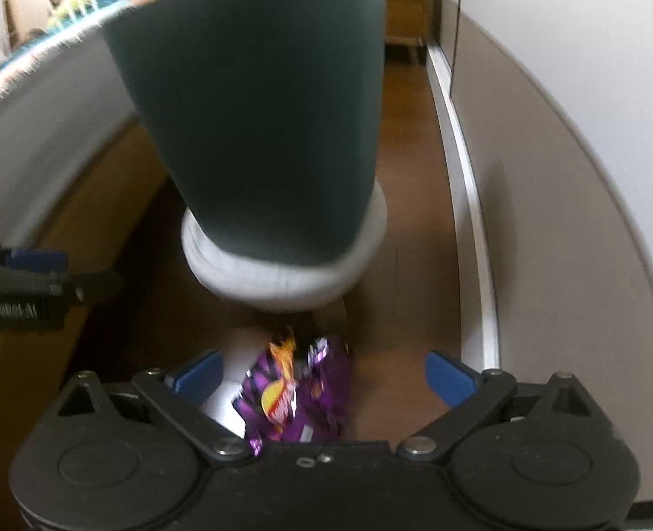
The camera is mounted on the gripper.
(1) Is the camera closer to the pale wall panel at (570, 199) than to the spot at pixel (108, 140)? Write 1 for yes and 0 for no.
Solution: 1
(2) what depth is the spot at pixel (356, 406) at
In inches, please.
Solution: 16.1 inches
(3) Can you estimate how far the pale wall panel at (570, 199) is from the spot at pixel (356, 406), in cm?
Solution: 36.2 centimeters
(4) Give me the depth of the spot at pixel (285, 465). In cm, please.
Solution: 5.0 centimeters
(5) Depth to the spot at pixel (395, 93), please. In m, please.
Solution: 0.915 meters
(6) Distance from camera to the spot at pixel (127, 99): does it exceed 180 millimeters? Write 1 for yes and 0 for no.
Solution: 1
